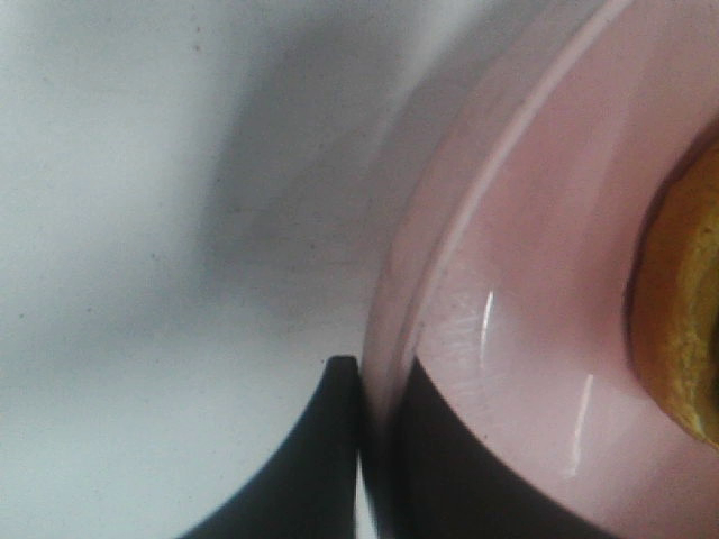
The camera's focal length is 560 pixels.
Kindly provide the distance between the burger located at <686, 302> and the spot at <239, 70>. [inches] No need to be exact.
5 in
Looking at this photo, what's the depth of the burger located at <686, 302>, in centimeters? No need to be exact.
14 cm
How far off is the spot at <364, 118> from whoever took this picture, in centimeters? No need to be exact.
14 cm
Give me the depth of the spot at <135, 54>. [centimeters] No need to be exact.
11 cm
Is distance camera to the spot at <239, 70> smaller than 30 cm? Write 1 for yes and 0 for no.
1
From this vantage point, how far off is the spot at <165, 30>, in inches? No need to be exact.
5 in
